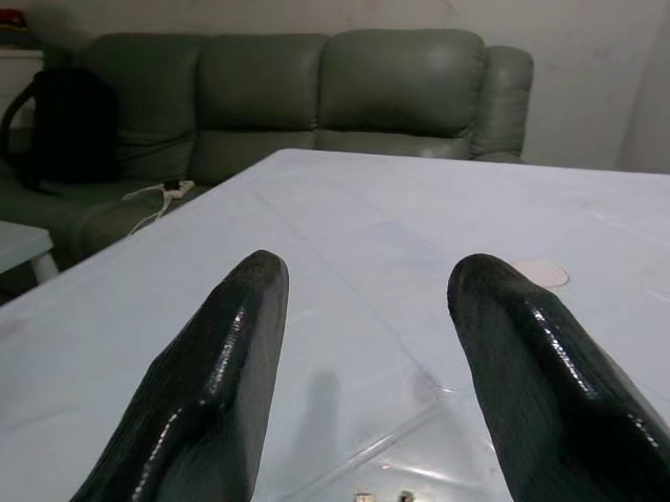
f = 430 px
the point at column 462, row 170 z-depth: 76.3 centimeters.
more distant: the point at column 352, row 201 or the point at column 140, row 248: The point at column 352, row 201.
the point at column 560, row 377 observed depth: 6.0 centimeters.
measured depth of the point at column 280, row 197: 51.8 centimeters.
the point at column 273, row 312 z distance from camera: 8.7 centimeters.
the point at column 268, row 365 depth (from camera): 8.1 centimeters.
